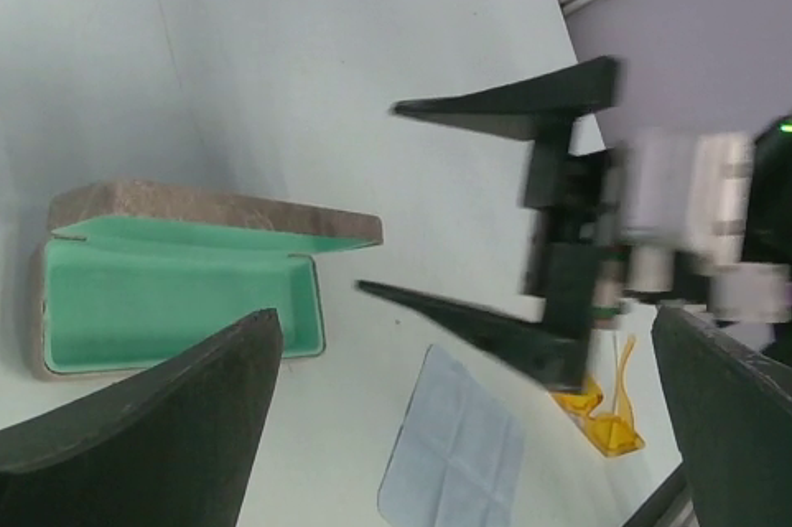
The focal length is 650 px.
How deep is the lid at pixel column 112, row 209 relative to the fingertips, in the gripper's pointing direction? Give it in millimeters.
82
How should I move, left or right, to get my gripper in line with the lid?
left
